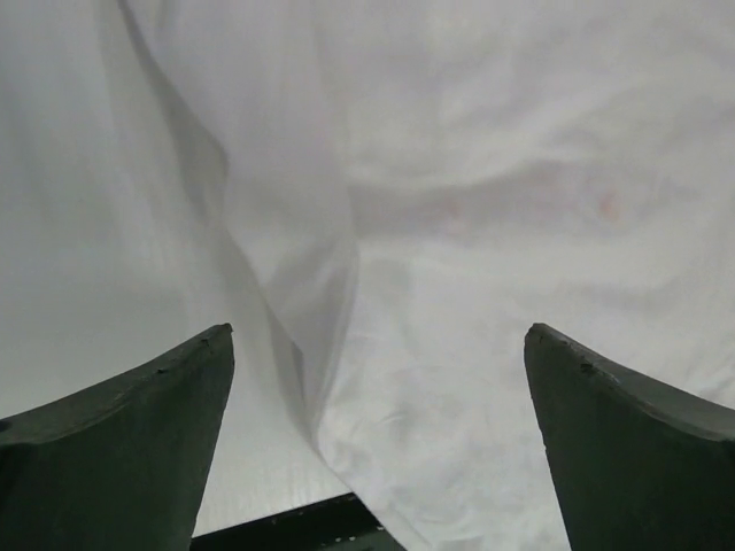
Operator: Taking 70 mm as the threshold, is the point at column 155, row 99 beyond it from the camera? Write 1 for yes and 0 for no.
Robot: 1
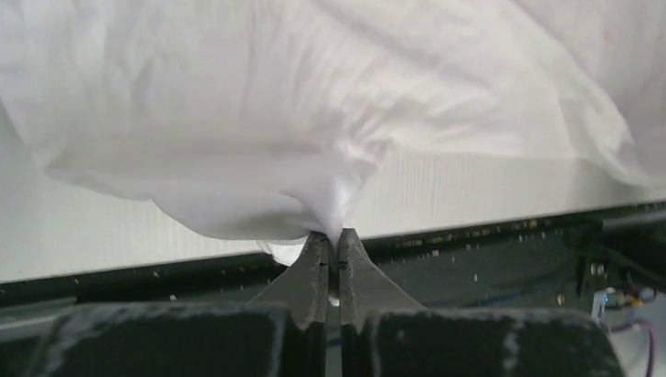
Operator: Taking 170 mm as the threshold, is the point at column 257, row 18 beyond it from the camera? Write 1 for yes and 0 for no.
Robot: 1
